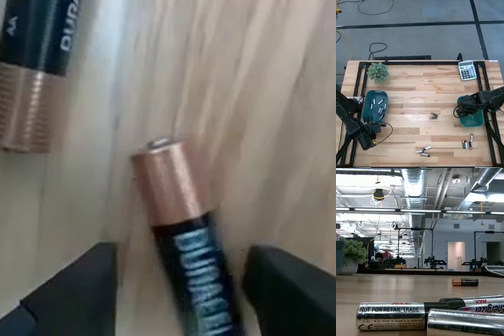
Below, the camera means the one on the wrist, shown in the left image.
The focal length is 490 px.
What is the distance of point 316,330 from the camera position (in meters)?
0.076

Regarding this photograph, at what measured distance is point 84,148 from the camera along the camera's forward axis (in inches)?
4.02

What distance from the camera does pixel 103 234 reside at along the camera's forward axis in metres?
0.104

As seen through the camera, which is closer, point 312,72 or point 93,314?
point 93,314

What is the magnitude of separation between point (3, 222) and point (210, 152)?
0.153 ft

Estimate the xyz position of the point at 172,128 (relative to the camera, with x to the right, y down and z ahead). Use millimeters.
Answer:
(1, -8, 102)

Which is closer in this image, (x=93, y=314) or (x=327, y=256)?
(x=93, y=314)

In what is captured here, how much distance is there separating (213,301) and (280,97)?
0.142ft

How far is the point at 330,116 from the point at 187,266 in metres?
0.042

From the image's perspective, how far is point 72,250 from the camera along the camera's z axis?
0.342 feet

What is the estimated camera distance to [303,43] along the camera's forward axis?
0.327 ft

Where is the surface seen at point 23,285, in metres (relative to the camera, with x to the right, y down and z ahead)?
(-0.032, 0.026, 0.105)

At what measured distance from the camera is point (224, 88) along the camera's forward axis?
101mm

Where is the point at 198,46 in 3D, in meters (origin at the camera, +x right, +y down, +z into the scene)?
(0.006, -0.024, 0.100)

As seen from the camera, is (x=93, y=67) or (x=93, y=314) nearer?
(x=93, y=314)

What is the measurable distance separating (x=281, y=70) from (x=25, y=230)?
2.47 inches

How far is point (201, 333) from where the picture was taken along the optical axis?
100 millimetres

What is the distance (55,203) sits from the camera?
4.08 inches

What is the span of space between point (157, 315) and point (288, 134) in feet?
0.155

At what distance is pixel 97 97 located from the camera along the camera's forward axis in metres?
0.101

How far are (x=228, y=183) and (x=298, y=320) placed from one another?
1.24 inches
